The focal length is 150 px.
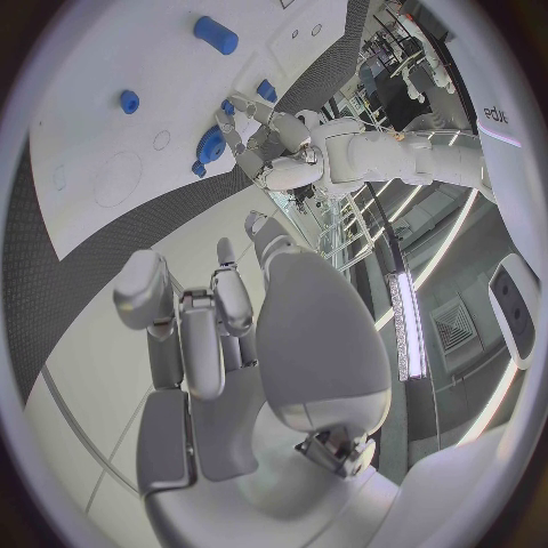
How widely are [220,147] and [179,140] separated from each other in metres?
0.081

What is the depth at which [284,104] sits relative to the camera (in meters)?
0.293

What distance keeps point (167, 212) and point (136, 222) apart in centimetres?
7.9

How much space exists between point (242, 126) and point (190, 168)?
0.124 metres

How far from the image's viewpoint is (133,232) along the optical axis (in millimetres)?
201

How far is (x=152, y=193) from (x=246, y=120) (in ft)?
0.662

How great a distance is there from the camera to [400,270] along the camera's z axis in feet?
1.684

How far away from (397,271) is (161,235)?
2.754ft

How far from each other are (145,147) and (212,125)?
0.111 meters

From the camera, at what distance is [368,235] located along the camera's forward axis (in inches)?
44.47

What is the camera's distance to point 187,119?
0.459ft

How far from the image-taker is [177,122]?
0.131 m

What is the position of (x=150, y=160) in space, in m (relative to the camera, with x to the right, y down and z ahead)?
(-0.148, -0.113, 0.137)

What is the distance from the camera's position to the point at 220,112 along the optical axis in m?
0.174

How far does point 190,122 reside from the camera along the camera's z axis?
0.148m

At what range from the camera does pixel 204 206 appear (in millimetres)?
424

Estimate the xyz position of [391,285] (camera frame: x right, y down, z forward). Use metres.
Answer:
(0.519, 0.043, 0.529)

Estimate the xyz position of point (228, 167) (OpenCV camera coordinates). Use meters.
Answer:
(-0.106, -0.225, 0.361)
